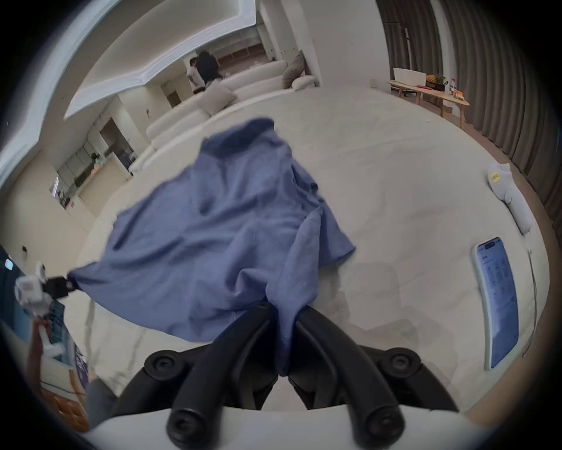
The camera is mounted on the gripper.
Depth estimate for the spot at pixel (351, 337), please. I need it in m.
The camera is 0.113 metres from the spot at pixel (351, 337).
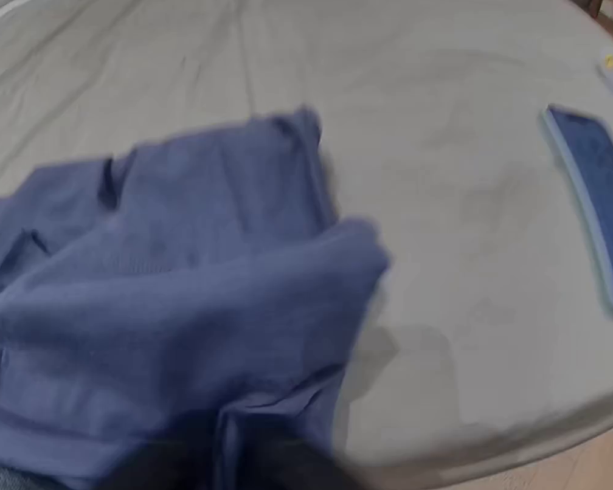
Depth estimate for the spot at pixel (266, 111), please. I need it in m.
The camera is 0.212 metres from the spot at pixel (266, 111).
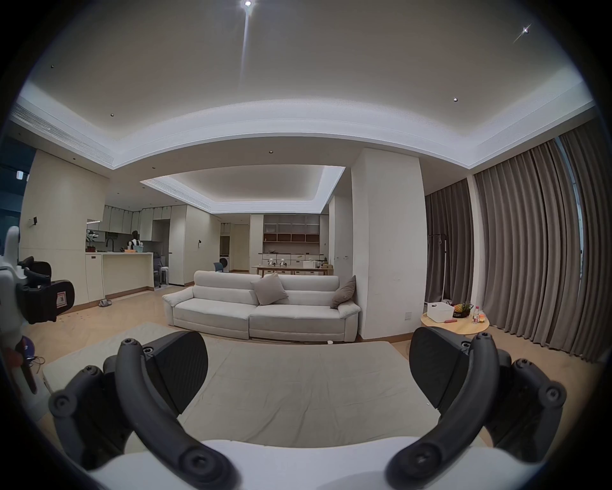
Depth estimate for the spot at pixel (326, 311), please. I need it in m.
The camera is 2.169 metres from the spot at pixel (326, 311).
